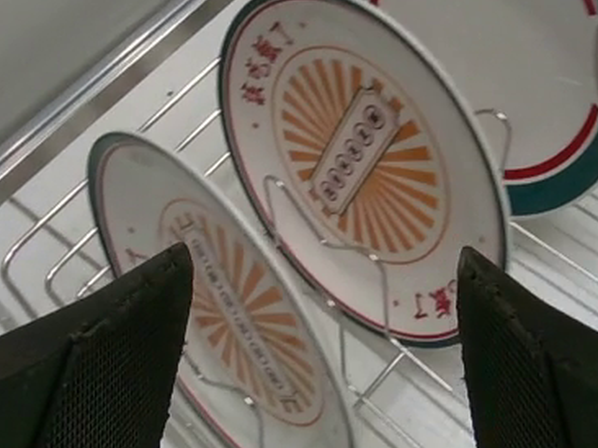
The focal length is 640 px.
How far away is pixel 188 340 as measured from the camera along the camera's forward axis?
1.123 feet

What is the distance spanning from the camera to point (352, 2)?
234 mm

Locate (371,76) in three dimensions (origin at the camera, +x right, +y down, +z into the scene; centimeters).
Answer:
(3.0, -6.1, 25.9)

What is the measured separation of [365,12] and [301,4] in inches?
1.51

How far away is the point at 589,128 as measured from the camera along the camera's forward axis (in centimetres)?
27.2

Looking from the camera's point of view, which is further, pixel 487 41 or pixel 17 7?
pixel 17 7

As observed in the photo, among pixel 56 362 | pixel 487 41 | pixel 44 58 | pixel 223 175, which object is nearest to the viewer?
pixel 56 362

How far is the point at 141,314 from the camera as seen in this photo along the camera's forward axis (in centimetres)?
11.8

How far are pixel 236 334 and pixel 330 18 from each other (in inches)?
5.53

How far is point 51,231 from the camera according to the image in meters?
0.45

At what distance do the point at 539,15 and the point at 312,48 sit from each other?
10.1 cm

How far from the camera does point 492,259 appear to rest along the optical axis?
24.5 centimetres

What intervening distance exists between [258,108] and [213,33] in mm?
207

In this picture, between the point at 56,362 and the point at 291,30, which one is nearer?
the point at 56,362

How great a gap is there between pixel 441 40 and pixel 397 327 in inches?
5.89

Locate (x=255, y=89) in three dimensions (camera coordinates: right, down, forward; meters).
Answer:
(-0.022, -0.069, 0.328)

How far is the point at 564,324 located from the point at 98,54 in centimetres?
56.2

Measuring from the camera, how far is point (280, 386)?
10.88 inches

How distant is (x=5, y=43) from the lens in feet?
1.72

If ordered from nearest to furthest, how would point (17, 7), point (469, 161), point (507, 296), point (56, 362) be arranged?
1. point (56, 362)
2. point (507, 296)
3. point (469, 161)
4. point (17, 7)

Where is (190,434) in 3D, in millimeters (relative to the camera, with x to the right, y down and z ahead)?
(-58, 113, 357)

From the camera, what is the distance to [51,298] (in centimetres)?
42.2

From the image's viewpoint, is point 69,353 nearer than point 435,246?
Yes
